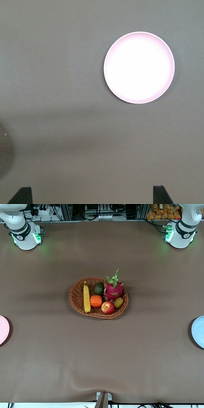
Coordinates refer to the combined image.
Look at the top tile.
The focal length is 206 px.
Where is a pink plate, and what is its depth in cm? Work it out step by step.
Location: (139, 67)
Endpoints: (138, 31), (138, 103)
Size in the image = 103 - 31 = 72 px
Real size ≈ 19.9 cm
Distance from the camera = focal length × real size / size in the image = 206 × 19.9 / 72 = 56.9 cm
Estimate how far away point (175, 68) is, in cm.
59.1
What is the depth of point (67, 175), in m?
0.659
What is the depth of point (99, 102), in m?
0.615
